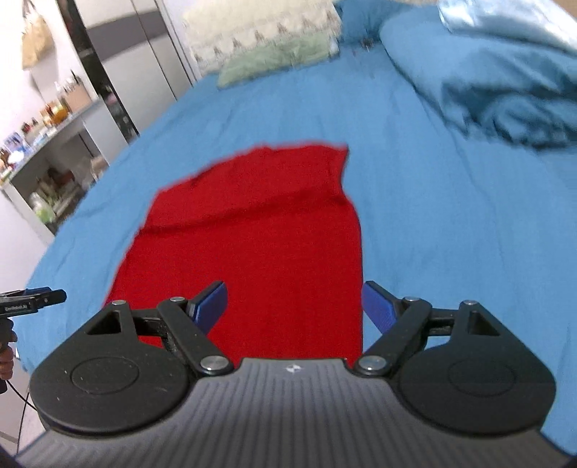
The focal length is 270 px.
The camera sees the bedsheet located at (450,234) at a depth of 13.3 in.
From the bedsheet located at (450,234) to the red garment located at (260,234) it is 11.8 in.
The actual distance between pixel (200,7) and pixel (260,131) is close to 53.6 in.
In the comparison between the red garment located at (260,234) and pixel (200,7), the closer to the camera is the red garment located at (260,234).
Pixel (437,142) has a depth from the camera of 18.9 in.
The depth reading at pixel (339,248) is 15.1 in.
